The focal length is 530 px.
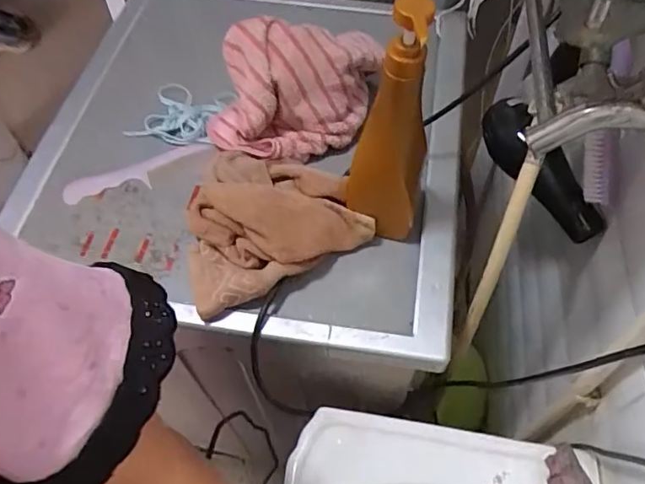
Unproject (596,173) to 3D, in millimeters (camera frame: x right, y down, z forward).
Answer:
(341, -86, 646)

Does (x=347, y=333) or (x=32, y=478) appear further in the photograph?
(x=347, y=333)

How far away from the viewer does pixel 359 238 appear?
2.059 feet

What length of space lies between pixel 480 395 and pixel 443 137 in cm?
59.4

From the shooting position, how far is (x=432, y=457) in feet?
2.069

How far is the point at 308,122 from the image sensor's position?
0.694m

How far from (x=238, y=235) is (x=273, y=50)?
9.24 inches

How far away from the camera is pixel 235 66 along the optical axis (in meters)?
0.686

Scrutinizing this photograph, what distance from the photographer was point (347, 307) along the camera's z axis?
59.1 centimetres

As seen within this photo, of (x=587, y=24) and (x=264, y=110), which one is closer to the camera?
(x=587, y=24)

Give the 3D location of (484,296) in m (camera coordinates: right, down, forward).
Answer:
(0.202, 0.068, 0.652)

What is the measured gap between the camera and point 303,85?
2.205 ft

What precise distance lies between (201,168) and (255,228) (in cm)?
14.3

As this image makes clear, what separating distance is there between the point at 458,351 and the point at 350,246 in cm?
23.0

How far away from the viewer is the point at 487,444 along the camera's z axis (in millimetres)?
640

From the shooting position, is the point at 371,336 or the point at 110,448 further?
the point at 371,336

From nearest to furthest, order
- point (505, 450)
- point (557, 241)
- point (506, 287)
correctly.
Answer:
point (505, 450) → point (557, 241) → point (506, 287)

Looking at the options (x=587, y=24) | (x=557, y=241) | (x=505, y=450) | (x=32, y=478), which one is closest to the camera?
(x=32, y=478)

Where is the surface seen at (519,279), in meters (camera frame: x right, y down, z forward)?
(0.388, 0.073, 1.026)

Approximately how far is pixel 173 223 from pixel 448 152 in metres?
0.363

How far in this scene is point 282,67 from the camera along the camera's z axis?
2.167 ft

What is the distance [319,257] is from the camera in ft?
2.008

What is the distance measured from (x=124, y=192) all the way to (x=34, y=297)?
47.8 cm
